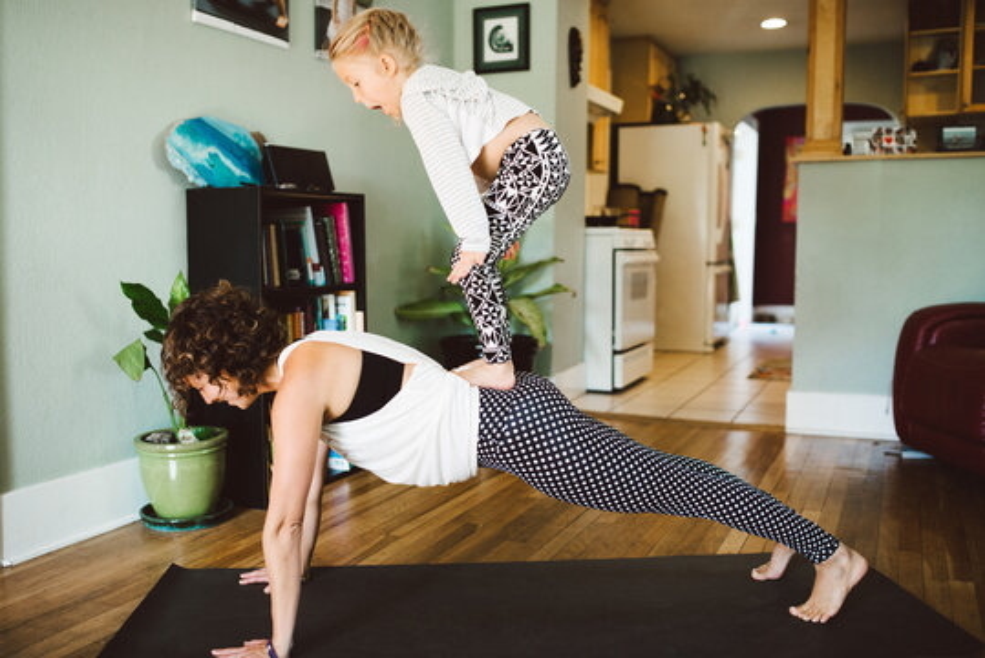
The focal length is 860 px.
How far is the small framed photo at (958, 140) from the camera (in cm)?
393.0
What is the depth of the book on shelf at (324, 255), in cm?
322.7
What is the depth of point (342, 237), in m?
3.311
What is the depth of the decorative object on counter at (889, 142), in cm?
406.2
